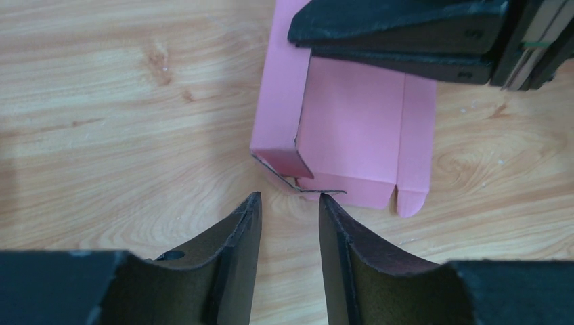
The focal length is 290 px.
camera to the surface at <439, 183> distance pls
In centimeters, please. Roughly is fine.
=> roughly 23 cm
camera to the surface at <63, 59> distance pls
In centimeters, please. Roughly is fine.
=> roughly 20 cm
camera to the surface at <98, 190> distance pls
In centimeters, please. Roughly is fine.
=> roughly 19 cm
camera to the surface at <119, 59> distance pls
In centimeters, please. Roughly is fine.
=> roughly 21 cm
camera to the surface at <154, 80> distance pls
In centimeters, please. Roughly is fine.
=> roughly 21 cm
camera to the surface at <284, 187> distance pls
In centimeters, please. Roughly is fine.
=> roughly 21 cm
